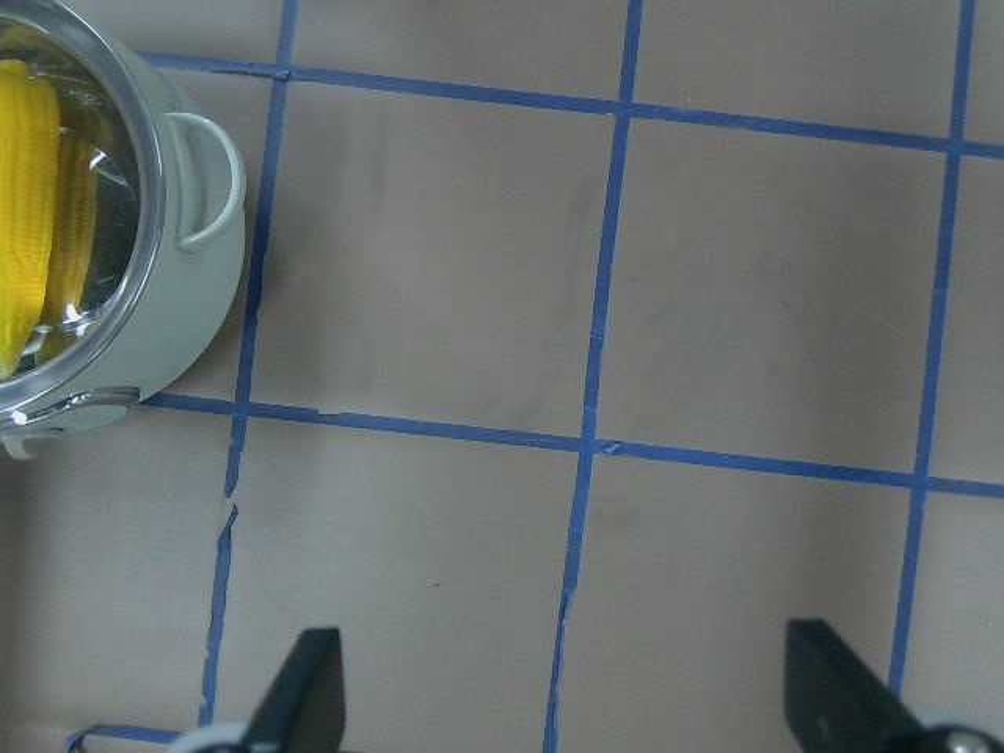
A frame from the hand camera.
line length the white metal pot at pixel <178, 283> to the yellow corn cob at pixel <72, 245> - 117 millimetres.
